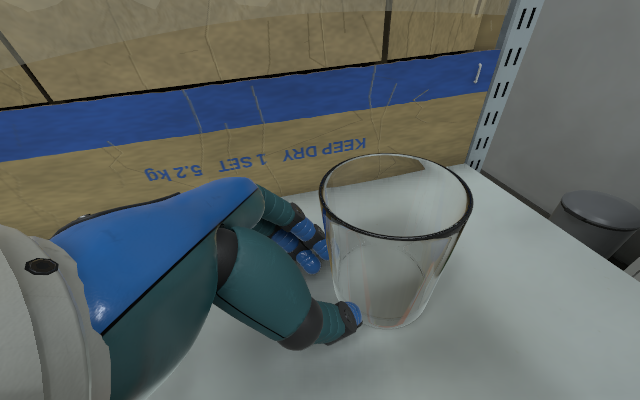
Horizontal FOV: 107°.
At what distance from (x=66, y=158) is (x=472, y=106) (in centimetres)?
41.0

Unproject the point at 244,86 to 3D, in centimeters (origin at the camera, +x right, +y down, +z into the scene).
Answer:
(-6.7, -10.0, 21.1)

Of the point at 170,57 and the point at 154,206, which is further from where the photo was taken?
the point at 170,57

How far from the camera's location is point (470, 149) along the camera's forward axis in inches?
12.20

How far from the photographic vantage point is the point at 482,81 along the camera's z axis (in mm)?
254

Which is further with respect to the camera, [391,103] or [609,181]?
[609,181]

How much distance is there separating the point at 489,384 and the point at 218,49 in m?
0.292

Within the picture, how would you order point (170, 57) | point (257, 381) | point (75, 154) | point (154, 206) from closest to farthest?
1. point (154, 206)
2. point (257, 381)
3. point (170, 57)
4. point (75, 154)

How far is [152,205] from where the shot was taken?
7.3 cm

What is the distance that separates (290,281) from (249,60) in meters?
0.193

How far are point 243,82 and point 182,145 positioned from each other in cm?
8.5

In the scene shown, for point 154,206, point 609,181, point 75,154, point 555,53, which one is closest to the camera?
point 154,206

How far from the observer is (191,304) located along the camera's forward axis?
0.062m

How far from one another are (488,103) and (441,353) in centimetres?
27.0

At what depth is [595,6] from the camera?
1.044 meters

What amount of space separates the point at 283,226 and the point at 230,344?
0.281 feet

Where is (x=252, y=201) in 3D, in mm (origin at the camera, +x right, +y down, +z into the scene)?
(-32, 1, 114)

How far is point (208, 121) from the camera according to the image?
0.731ft

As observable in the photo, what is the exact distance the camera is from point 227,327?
169mm

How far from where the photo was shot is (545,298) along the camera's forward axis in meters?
0.168

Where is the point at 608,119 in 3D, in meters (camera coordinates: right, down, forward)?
(1.289, -0.360, 1.069)

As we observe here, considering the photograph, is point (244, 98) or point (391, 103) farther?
point (391, 103)

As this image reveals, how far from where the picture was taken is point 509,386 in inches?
5.17
